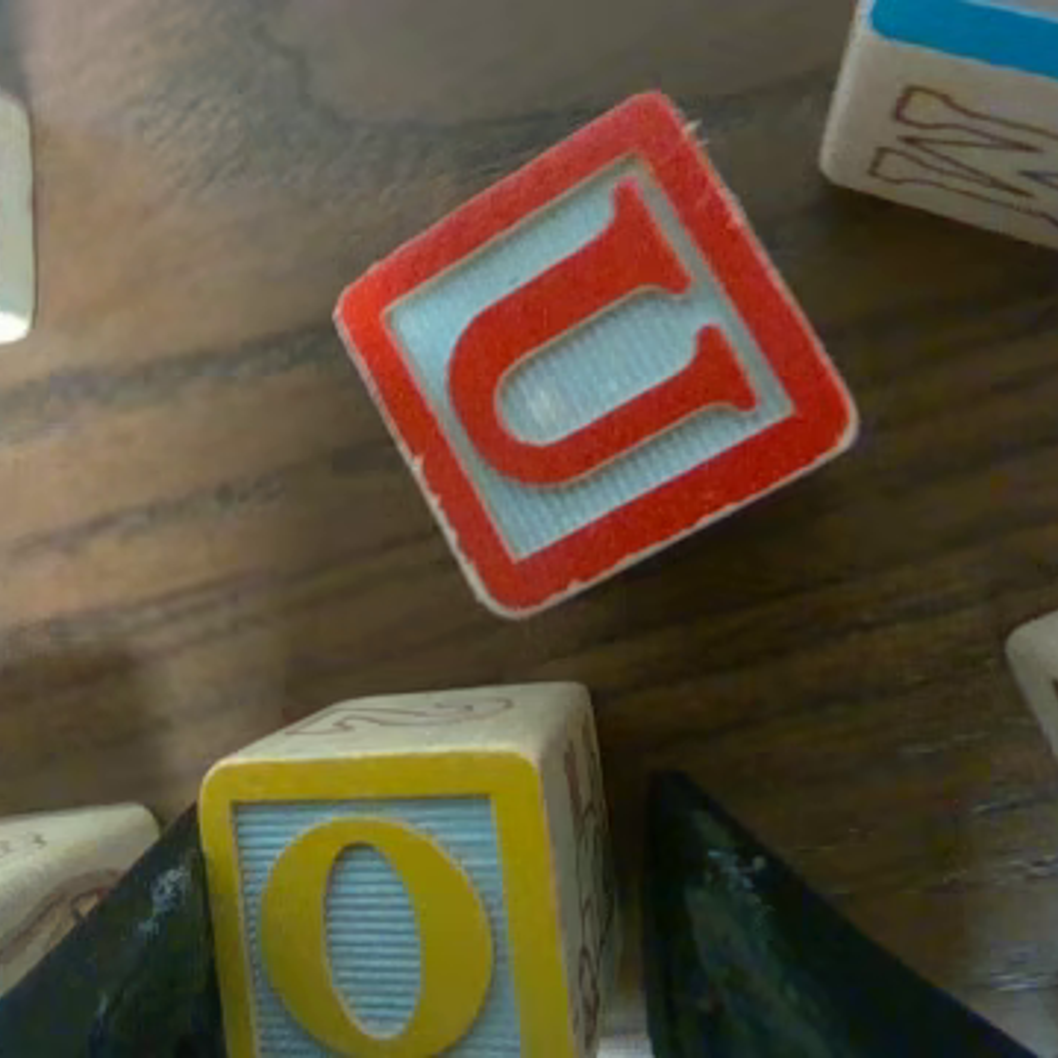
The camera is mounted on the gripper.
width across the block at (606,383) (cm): 3
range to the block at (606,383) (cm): 7
